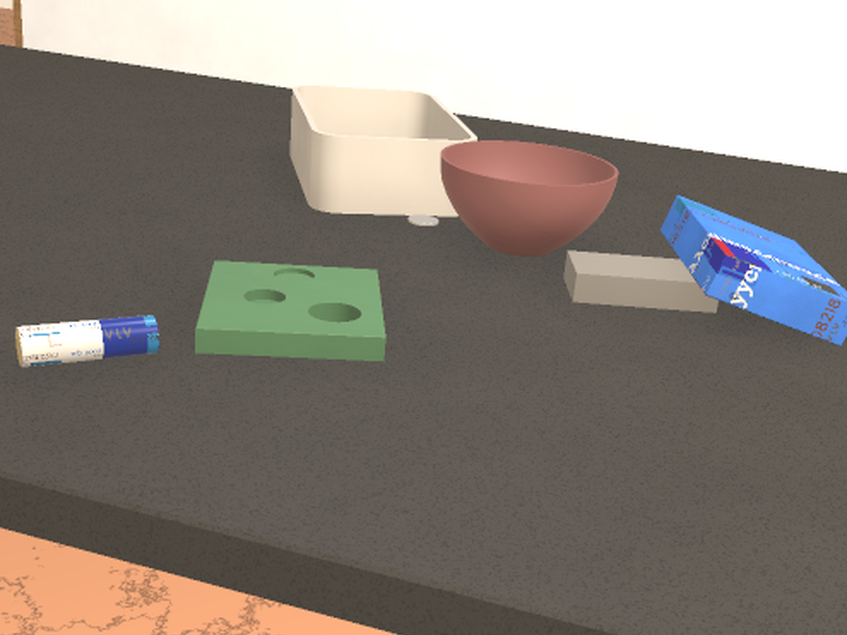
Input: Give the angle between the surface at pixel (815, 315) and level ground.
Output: Approximately 90 degrees.
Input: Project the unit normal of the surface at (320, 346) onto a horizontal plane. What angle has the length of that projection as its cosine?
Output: Approximately 0 degrees.
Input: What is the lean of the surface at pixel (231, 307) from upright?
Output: Approximately 90 degrees.
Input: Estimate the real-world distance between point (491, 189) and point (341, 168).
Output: Approximately 6 inches.
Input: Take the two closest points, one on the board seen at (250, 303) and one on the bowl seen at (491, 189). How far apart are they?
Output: Approximately 4 inches.
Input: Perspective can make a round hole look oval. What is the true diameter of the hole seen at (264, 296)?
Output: Approximately 1 inch.
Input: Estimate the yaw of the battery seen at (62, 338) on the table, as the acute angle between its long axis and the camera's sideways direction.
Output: Approximately 26 degrees.
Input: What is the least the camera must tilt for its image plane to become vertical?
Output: Approximately 21 degrees.
